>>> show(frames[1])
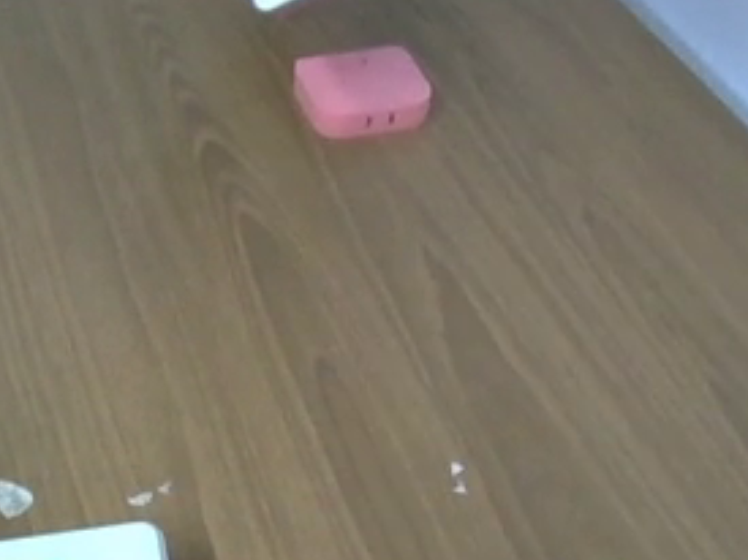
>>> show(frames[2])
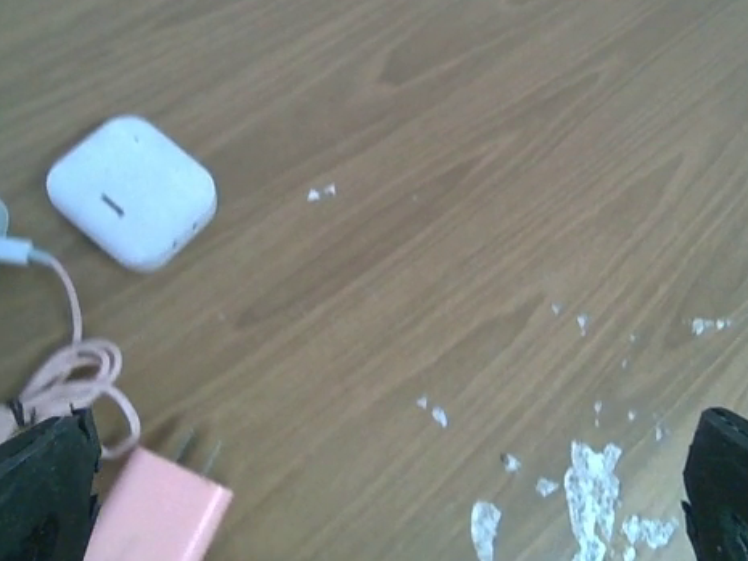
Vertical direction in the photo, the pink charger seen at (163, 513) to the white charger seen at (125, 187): up.
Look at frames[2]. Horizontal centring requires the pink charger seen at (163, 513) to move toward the right.
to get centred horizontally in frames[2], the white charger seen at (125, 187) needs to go right.
